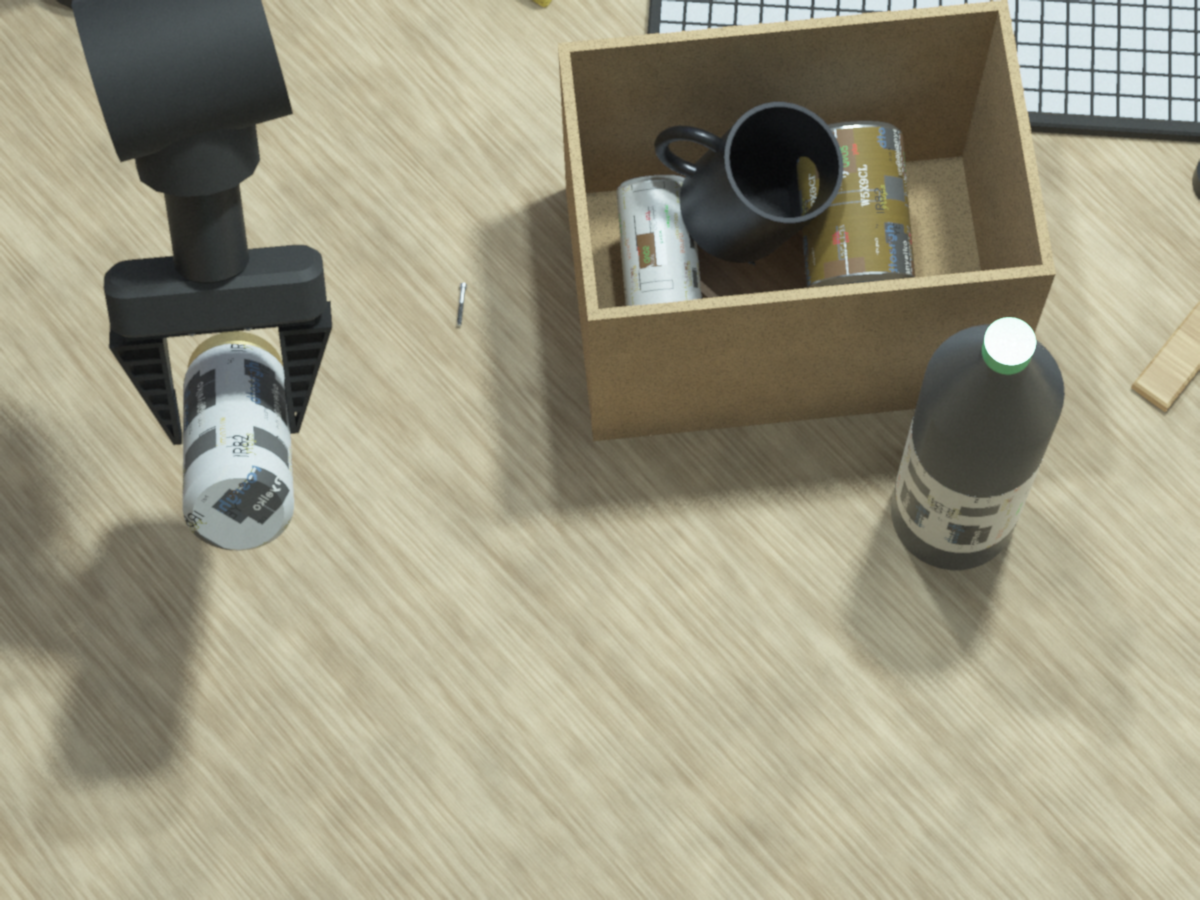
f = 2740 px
nearer the camera, the mug located at (756,175) or the jar located at (236,443): The jar.
nearer the camera, the spot at pixel (926,153) or the bottle located at (976,444): The bottle located at (976,444).
the can located at (860,211) camera distance: 1.84m.
